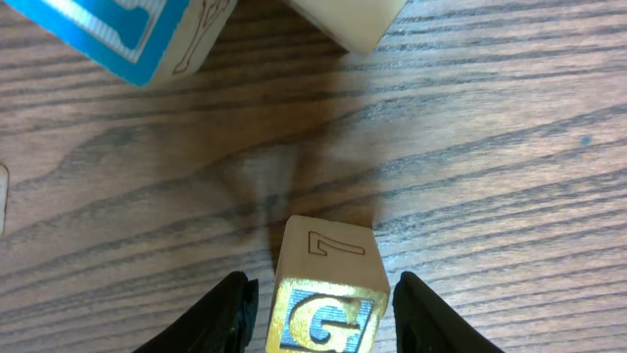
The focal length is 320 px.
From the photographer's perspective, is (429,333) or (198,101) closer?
(429,333)

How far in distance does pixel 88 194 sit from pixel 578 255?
17.2 centimetres

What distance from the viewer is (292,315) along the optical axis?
0.09m

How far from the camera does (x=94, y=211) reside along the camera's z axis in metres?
0.11

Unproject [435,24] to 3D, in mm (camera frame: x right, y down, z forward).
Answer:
(32, -41, 84)

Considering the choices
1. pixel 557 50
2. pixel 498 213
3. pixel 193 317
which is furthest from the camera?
pixel 498 213

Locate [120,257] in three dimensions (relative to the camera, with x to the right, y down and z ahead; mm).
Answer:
(-71, 29, 115)

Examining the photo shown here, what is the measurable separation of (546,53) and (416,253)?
0.237ft

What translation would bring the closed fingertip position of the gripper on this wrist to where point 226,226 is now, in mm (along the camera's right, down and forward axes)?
(-29, -17, 14)

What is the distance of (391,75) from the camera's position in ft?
0.29

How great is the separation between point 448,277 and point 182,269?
98 mm

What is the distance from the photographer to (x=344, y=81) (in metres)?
0.09

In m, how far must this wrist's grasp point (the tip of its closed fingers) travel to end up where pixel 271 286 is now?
0.03

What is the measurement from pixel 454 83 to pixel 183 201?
92 millimetres

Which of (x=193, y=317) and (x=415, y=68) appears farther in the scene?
(x=415, y=68)

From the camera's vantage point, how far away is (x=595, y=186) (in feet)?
0.34

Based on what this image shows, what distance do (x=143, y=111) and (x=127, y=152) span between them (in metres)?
0.01

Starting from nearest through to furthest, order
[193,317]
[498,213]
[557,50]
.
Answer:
1. [193,317]
2. [557,50]
3. [498,213]

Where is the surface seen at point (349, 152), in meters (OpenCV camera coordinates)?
(0.011, -0.008, 0.099)

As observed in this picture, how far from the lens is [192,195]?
0.10 m

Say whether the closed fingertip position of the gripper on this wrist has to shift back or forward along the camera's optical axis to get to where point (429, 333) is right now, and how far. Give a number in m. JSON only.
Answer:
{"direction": "back", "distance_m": 0.028}

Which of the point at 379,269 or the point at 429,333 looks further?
the point at 379,269

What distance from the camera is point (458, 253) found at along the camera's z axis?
11.4 cm

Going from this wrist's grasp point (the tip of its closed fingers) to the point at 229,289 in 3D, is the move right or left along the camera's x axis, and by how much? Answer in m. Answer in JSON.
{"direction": "left", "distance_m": 0.020}

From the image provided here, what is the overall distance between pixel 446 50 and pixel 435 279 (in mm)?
80

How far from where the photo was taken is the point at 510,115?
0.09 m

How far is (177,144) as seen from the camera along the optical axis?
98mm
